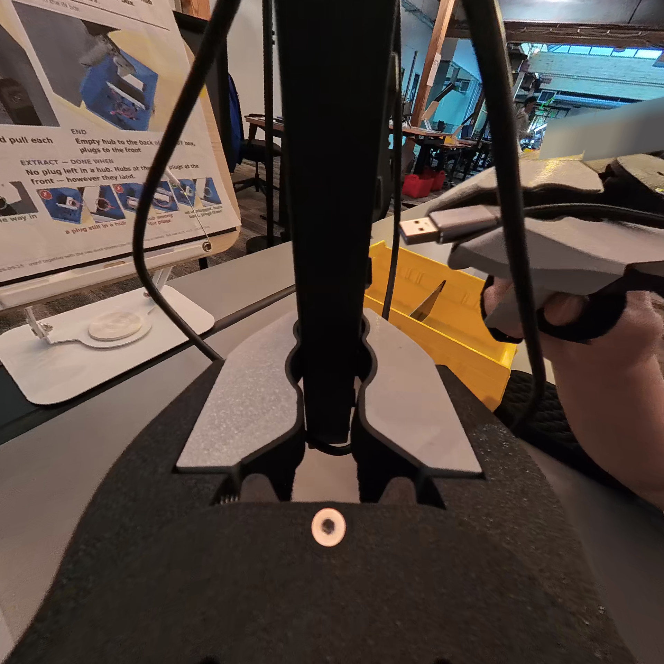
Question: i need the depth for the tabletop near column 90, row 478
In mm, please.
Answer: 256

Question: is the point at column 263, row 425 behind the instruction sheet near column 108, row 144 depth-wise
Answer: nope

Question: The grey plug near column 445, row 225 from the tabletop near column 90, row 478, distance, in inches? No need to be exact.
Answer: 14

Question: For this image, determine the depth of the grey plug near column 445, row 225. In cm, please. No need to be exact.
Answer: 10

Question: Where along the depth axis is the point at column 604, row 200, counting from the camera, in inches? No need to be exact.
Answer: 5

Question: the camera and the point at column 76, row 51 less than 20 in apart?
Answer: yep

